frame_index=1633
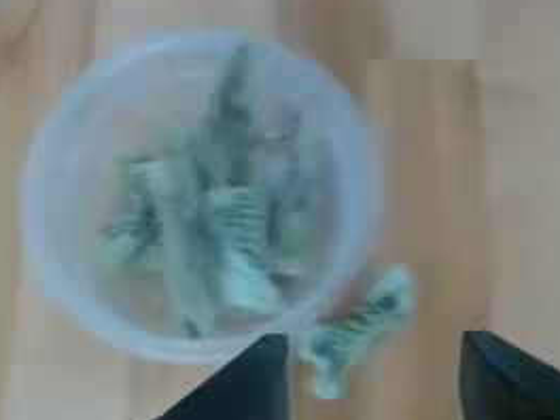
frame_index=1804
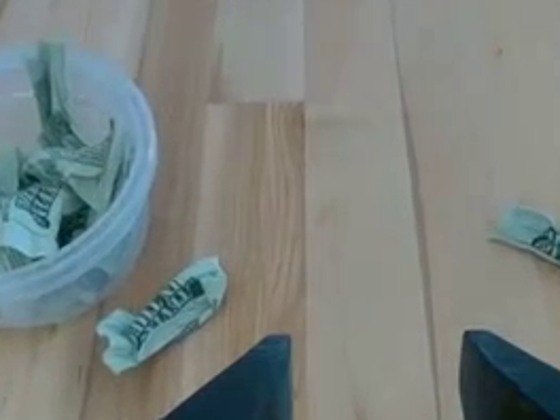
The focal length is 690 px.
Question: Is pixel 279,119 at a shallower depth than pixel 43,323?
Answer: No

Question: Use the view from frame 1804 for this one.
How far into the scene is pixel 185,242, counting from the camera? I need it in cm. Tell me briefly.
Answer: Roughly 27.6cm from the viewpoint.

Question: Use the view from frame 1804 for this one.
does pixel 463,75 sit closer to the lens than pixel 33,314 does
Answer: No

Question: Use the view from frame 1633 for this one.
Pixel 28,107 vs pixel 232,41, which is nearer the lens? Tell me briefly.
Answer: Pixel 232,41 is closer.

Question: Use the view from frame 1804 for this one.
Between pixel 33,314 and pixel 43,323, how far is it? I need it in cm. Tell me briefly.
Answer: Estimated: 1.0cm.

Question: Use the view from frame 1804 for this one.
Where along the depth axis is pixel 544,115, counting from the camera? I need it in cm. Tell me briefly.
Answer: About 30.3cm.

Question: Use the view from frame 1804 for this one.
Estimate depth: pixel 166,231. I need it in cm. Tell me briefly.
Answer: It's 27.9cm away.

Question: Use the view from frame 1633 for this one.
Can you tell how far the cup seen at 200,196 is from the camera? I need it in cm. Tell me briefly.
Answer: The camera is 24.2cm from the cup seen at 200,196.

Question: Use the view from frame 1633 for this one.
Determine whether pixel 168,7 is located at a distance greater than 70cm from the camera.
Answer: No

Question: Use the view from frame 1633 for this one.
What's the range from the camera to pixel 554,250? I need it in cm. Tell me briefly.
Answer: Roughly 25.4cm from the viewpoint.

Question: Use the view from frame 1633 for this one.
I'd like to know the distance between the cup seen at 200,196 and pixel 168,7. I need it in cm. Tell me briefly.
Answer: Around 9.5cm, point to point.

